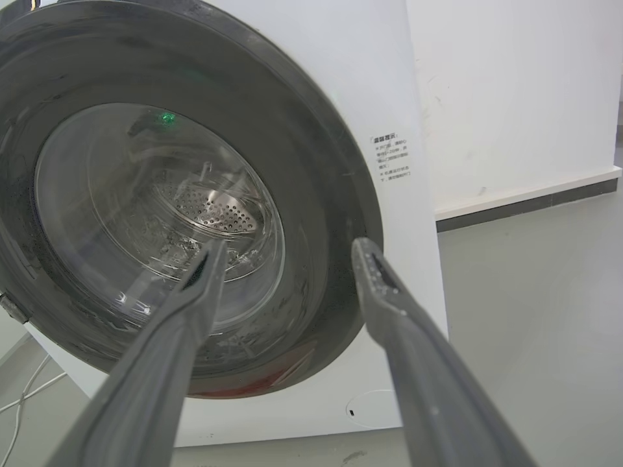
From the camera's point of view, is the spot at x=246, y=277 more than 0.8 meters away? no
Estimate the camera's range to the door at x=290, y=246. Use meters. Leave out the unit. 0.342
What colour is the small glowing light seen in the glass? Green
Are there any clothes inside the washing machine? No, it looks empty.
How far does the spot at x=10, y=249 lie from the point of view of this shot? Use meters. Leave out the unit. 0.354
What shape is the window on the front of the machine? Round
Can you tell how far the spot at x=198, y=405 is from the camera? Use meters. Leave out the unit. 0.532
